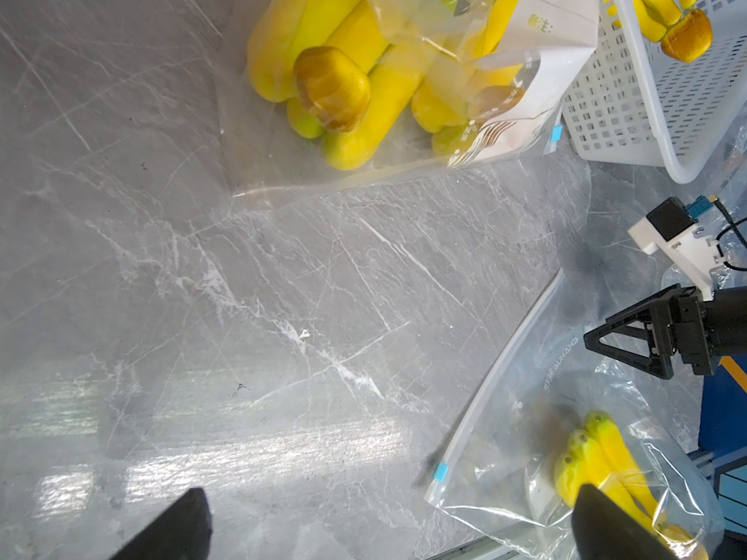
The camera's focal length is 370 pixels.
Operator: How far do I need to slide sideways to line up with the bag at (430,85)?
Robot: Something like 2.0 centimetres right.
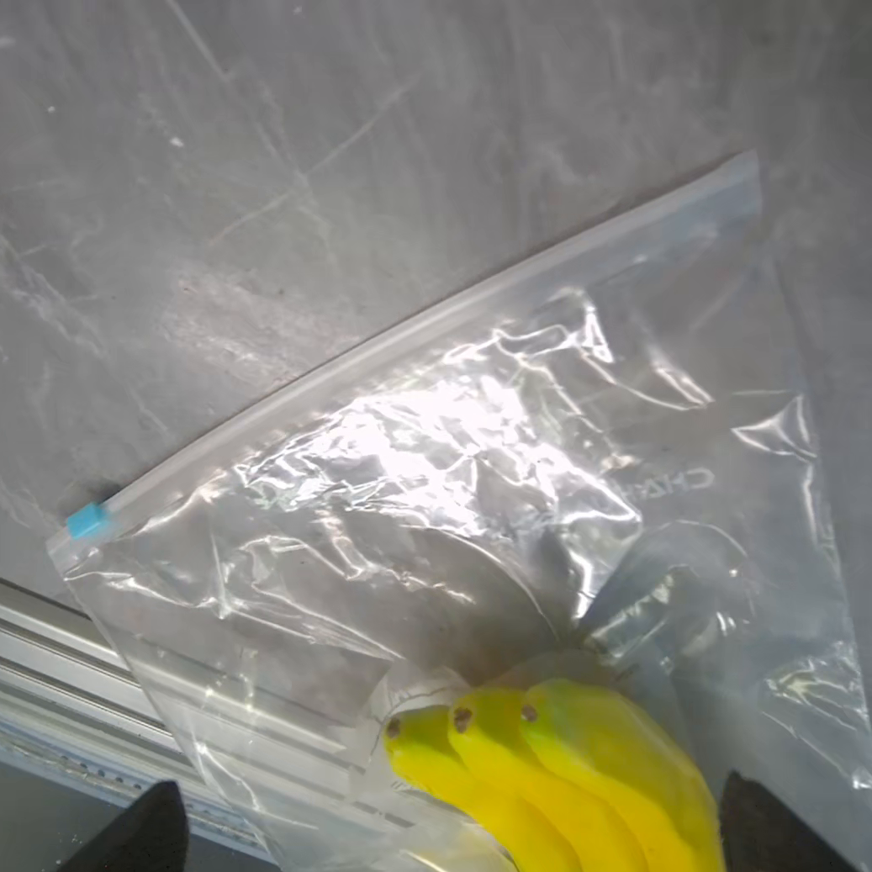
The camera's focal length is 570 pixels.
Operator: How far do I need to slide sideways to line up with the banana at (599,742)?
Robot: Something like 4.5 centimetres right.
